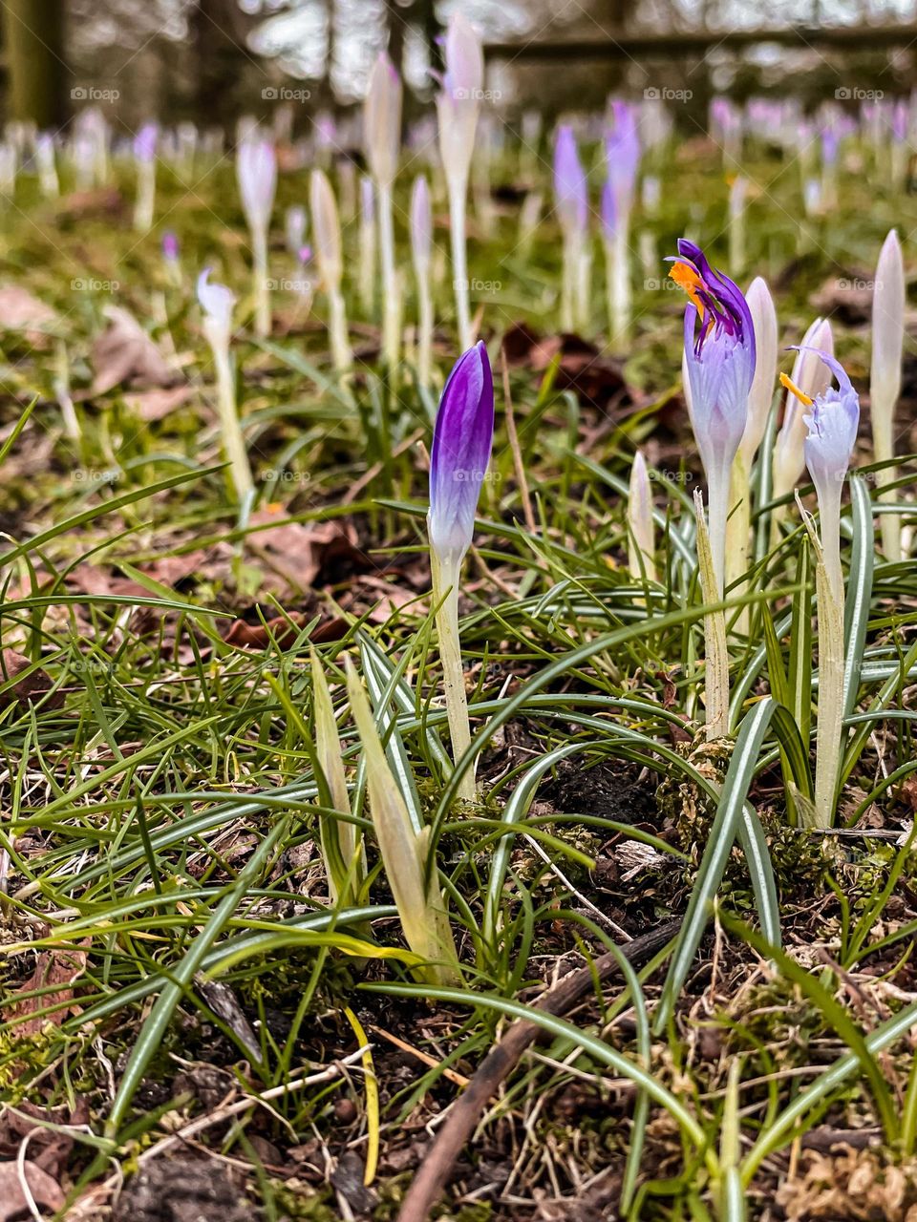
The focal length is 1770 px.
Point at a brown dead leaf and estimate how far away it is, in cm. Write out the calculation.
Location: (571, 365)
Opposite edges: (505, 334), (631, 397)
Span in the image = sqrt((631 - 505)**2 + (397 - 334)**2) = 141 px
Actual span ~ 5.2 cm
Depth = focal length * actual span / span in the image = 1770 * 5.2 / 141 = 65.3 cm
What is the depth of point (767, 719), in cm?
36.7
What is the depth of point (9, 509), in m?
0.640
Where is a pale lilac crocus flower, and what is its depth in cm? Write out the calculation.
Location: (716, 378)
Opposite edges: (697, 245), (721, 590)
Span in the image = sqrt((721 - 697)**2 + (590 - 245)**2) = 346 px
Actual span ~ 7.2 cm
Depth = focal length * actual span / span in the image = 1770 * 7.2 / 346 = 36.8 cm
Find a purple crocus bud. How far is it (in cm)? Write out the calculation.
Location: (461, 454)
Opposite edges: (444, 567), (480, 340)
Span in the image = sqrt((480 - 444)**2 + (567 - 340)**2) = 230 px
Actual span ~ 4.6 cm
Depth = focal length * actual span / span in the image = 1770 * 4.6 / 230 = 35.4 cm
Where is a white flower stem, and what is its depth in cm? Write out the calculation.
Location: (453, 662)
Opposite edges: (431, 549), (467, 801)
Span in the image = sqrt((467 - 431)**2 + (801 - 549)**2) = 255 px
Actual span ~ 5.3 cm
Depth = focal length * actual span / span in the image = 1770 * 5.3 / 255 = 36.8 cm
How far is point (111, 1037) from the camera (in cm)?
35.8
